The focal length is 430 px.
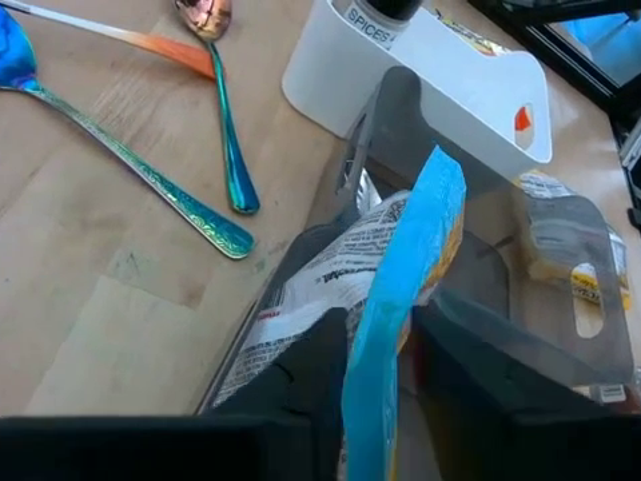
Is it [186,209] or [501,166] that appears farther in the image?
[501,166]

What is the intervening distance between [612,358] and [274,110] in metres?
0.26

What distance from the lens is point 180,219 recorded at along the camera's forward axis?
0.23 metres

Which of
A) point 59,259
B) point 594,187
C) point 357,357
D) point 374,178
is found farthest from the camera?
point 594,187

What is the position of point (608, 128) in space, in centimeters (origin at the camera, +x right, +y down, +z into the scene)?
(43.0, -16.7, 62.7)

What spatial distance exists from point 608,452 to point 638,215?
2.019 feet

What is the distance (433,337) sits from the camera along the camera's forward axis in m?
0.09

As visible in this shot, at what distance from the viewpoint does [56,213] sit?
20.1cm

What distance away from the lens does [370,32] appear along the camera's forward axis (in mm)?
253

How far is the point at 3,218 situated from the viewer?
0.19 metres

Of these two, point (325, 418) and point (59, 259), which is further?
point (59, 259)

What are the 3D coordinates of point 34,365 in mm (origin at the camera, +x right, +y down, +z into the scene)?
(-112, 49, 171)

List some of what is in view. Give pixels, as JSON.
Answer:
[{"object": "snack bag", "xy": [366, 267]}]

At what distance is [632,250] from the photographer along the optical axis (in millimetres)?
486

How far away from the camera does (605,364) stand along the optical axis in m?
0.25

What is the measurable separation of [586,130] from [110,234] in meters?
0.61

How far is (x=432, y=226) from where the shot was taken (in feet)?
0.34

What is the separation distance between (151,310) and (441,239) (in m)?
0.15
